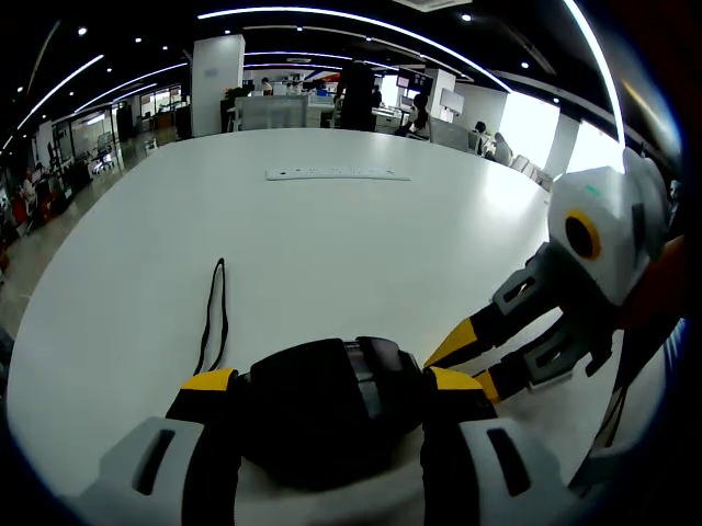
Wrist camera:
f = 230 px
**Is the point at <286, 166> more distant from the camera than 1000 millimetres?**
nope

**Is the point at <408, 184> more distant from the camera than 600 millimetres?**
nope

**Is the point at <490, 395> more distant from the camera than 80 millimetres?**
yep

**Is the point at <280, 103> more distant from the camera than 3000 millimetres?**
nope

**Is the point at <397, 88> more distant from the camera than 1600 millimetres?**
yep

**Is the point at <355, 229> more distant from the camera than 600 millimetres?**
nope

